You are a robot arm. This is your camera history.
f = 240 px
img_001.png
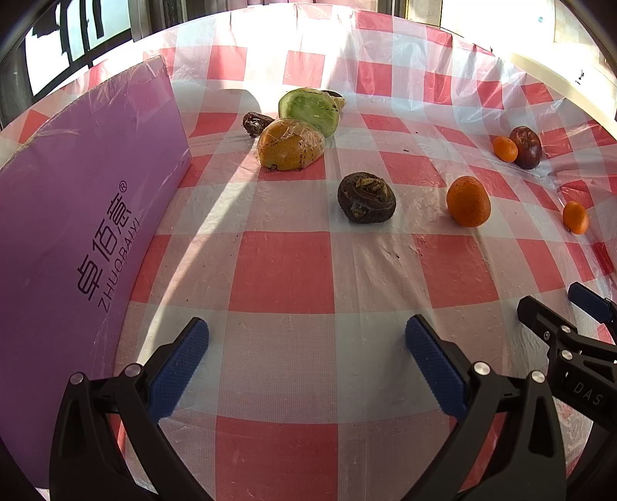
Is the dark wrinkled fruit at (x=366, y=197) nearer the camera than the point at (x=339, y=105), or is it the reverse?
The nearer one is the dark wrinkled fruit at (x=366, y=197).
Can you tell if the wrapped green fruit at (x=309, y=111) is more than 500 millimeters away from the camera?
Nope.
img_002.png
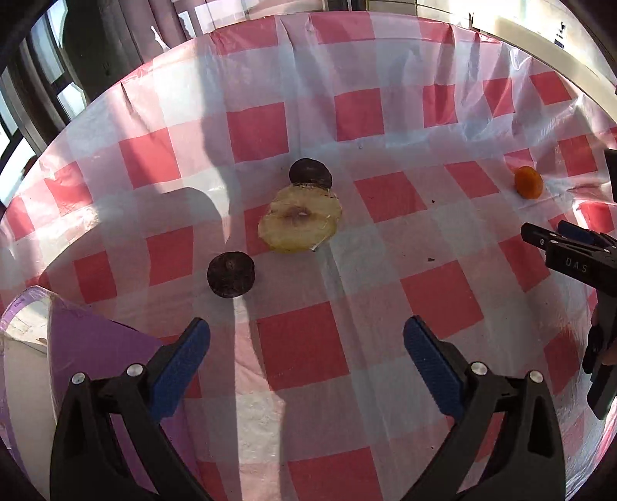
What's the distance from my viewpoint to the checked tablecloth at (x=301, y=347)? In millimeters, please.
157 millimeters from the camera.
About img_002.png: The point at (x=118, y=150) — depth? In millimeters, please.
It's about 154 millimeters away.
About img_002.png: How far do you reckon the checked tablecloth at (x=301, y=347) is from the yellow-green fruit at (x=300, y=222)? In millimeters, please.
~90 millimeters
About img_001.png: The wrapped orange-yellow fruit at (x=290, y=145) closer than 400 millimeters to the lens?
Yep.
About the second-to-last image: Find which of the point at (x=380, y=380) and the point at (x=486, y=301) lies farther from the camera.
The point at (x=486, y=301) is deeper.
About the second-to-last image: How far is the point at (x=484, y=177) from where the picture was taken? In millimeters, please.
About 203 millimeters.
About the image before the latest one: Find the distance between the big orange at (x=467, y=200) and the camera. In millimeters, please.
About 137 millimeters from the camera.
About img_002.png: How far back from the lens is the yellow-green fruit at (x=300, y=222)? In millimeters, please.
I'd say 175 millimeters.
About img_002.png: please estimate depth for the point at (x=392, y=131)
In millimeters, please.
232 millimeters.
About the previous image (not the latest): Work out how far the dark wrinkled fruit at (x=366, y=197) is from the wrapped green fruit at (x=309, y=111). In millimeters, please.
Roughly 117 millimeters in a straight line.
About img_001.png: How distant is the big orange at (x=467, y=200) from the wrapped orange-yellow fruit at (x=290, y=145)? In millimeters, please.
Just about 143 millimeters.
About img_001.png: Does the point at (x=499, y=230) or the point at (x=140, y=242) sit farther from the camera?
The point at (x=499, y=230) is further.
